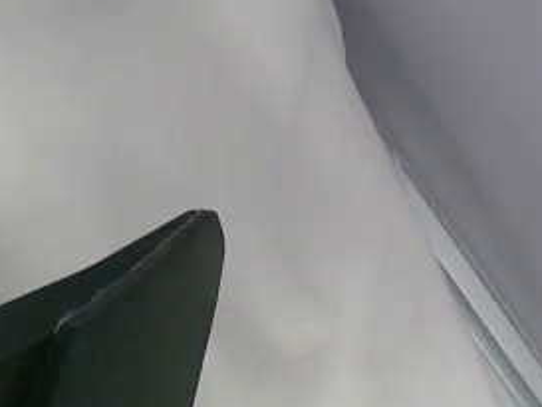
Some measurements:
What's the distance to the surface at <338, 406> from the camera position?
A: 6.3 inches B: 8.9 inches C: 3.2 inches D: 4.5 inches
B
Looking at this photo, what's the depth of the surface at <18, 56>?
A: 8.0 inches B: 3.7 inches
A
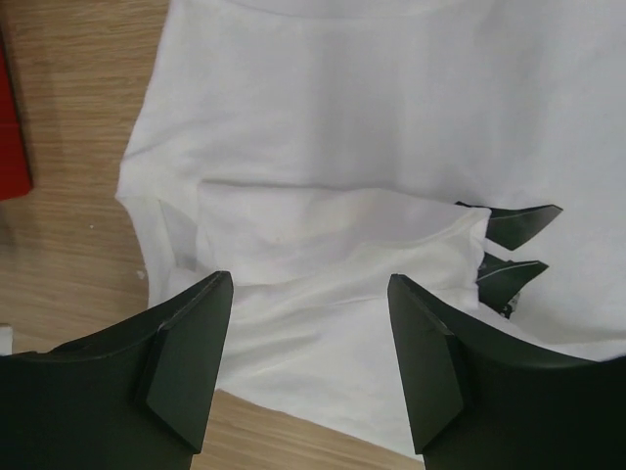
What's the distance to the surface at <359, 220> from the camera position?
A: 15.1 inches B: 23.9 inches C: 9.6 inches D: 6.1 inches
C
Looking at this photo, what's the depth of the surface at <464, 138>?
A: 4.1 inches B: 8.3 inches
B
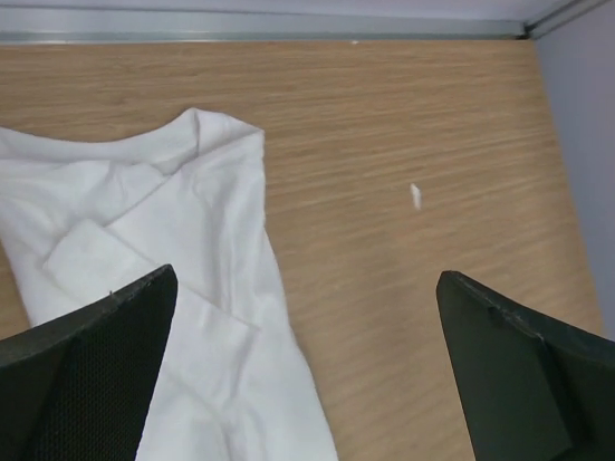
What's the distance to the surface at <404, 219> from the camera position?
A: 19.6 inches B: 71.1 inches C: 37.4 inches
A
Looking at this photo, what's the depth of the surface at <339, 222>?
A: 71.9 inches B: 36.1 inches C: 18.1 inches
C
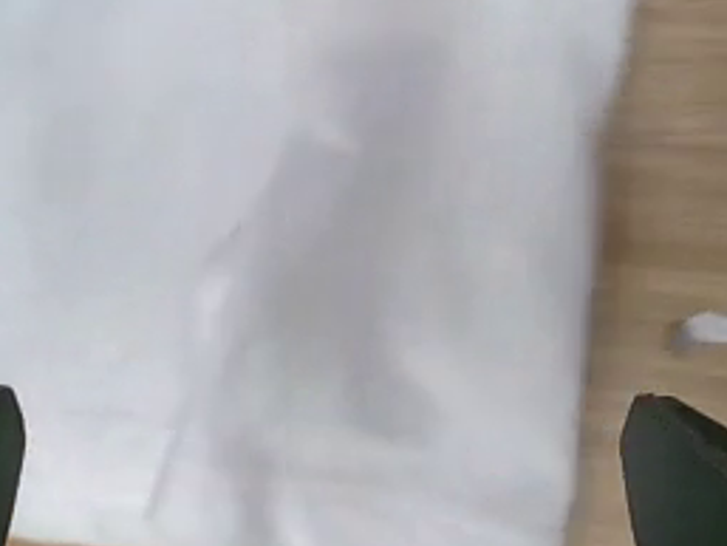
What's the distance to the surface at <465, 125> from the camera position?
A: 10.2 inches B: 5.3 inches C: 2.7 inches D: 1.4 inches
A
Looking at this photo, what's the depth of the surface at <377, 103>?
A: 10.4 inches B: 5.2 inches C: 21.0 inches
A
